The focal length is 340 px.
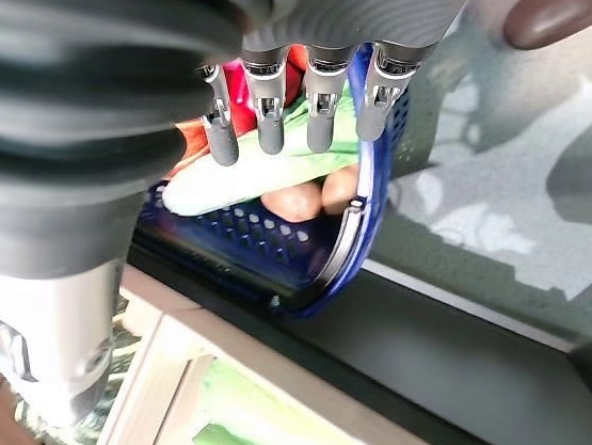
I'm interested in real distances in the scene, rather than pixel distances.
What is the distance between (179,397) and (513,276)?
0.632 m

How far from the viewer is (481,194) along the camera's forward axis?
0.650 m

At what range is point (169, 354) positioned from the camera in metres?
0.369

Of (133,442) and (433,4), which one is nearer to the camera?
(433,4)

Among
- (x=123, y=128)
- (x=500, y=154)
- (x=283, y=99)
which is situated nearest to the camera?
(x=123, y=128)

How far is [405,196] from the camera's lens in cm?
72.5

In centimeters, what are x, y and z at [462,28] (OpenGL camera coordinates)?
(27.4, 32.1, -57.4)

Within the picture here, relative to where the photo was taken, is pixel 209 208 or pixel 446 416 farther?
pixel 209 208

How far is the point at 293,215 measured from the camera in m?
0.521

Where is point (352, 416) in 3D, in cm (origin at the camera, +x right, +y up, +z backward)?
(4.7, -16.5, -28.7)

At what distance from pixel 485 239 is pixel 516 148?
0.179 metres

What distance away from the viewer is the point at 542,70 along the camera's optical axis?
1.776 feet

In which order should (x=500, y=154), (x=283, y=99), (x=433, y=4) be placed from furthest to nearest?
(x=500, y=154) > (x=283, y=99) > (x=433, y=4)

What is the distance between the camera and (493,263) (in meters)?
0.682

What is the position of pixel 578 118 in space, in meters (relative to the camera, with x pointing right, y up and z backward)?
(0.439, 0.161, -0.539)

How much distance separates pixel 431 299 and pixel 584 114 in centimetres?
38.8

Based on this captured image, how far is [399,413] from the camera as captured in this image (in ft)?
1.012

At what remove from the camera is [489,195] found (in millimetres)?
644

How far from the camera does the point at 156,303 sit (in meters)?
0.364

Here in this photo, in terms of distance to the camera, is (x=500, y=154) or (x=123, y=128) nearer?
(x=123, y=128)

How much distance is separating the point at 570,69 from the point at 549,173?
0.527 ft

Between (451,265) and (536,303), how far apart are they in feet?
0.529

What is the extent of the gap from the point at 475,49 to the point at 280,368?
584mm
